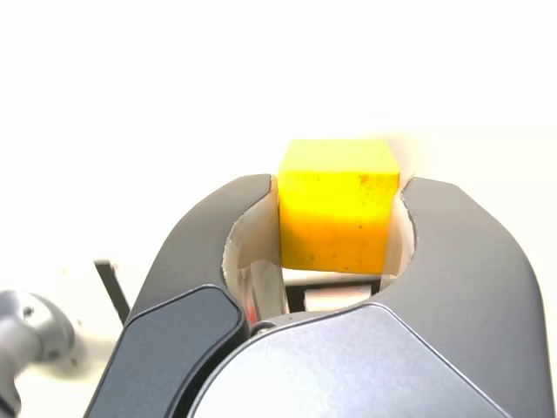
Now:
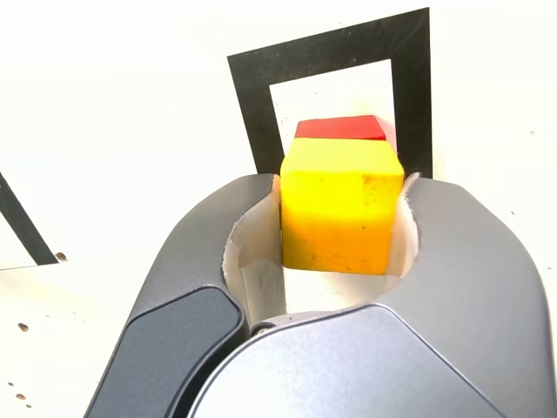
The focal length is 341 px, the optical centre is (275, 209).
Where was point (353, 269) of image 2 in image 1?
moved
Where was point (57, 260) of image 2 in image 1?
hidden
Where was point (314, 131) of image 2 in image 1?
hidden
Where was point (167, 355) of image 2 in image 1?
on the gripper
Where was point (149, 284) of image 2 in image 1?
on the gripper
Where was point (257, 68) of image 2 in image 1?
[298, 288]
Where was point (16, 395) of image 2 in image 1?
out of view
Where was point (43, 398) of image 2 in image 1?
out of view
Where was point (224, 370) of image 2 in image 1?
on the gripper
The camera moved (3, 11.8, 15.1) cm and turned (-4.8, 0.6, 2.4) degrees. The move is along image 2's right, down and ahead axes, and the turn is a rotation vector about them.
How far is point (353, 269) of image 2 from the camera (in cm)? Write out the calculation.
Match in image 1: it moved, so can't triangulate
Estimated depth ≈ 11.3 cm
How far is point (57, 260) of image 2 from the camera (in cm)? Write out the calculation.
Match in image 1: hidden, so can't triangulate
Estimated depth ≈ 25.5 cm
